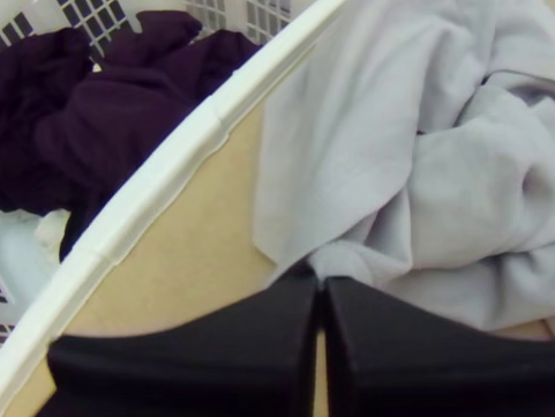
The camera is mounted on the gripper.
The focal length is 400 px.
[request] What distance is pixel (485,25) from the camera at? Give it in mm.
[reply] 174 mm.
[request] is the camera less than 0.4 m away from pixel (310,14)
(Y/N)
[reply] Y.
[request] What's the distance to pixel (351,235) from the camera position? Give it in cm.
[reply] 13.9 cm.
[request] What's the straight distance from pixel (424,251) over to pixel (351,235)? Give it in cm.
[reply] 4.5 cm.
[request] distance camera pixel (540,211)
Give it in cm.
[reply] 16.0 cm.
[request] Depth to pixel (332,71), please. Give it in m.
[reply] 0.169 m.
